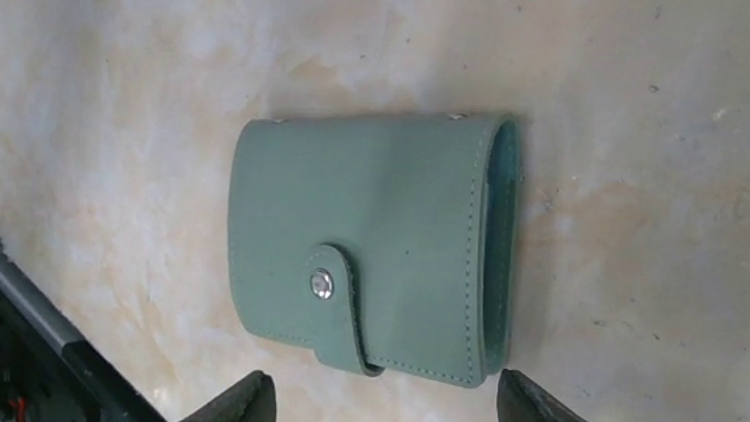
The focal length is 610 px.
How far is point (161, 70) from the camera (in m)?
0.258
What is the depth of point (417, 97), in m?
0.187
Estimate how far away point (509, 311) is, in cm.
17.8
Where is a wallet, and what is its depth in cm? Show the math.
Position in the image: (375, 196)
Endpoints: (361, 374), (380, 117)
Apparent size = √((380 - 361)² + (374 - 117)²) = 258 px
Physical size ≈ 7.9 cm
Depth = focal length × physical size / apparent size = 610 × 7.9 / 258 = 18.7 cm
